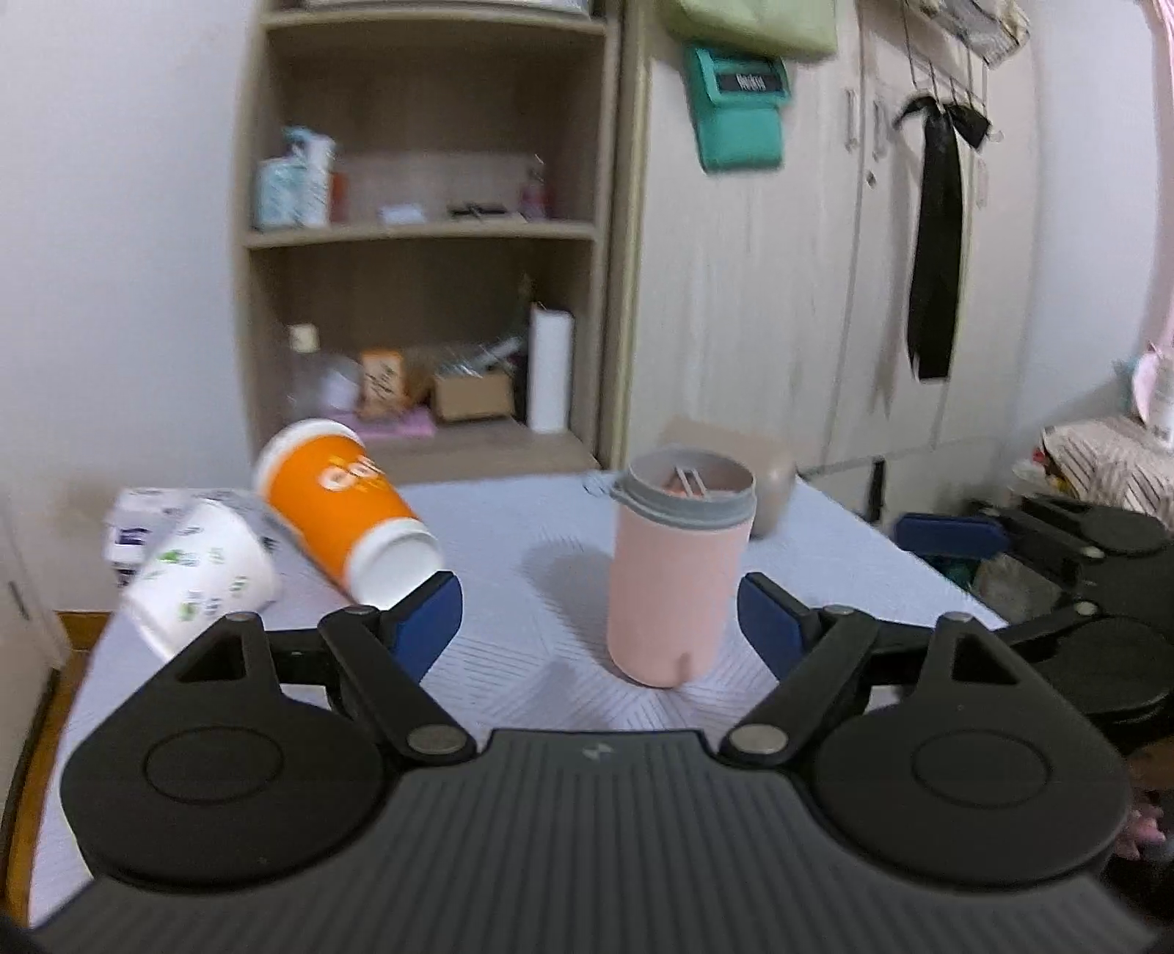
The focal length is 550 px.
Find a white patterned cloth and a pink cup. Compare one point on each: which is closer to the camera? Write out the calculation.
White patterned cloth: at (527, 544), depth ≈ 38.8 cm
Pink cup: at (687, 505), depth ≈ 21.9 cm
Depths: 21.9 < 38.8
Closer: pink cup
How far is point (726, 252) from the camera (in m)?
0.696
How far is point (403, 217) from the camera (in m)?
0.689
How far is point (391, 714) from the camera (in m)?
0.062
